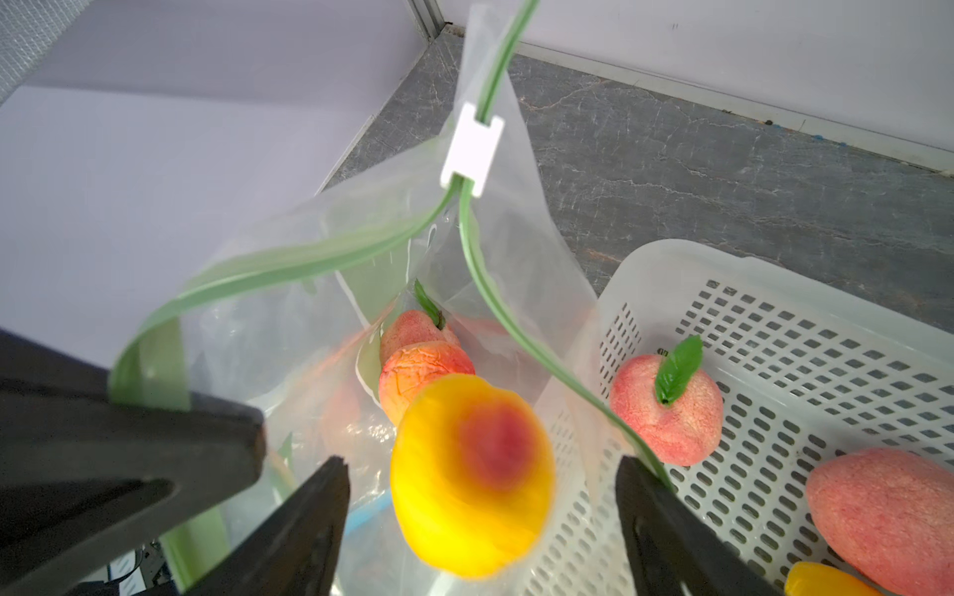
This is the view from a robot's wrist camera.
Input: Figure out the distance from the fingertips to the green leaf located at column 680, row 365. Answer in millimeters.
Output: Approx. 192mm.
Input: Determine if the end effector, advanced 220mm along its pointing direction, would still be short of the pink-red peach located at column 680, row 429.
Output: No.
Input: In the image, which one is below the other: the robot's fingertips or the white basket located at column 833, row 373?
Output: The robot's fingertips.
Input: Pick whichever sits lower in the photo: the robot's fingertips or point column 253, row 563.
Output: Point column 253, row 563.
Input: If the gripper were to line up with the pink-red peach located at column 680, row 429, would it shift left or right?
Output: Right.
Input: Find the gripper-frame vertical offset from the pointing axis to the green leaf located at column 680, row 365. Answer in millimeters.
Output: 57mm down.
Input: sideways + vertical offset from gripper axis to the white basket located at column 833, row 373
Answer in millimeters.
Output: 221mm to the right; 50mm down.
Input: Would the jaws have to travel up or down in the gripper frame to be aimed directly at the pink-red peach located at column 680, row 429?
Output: Down.
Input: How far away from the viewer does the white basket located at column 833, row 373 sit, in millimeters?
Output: Approx. 210mm.
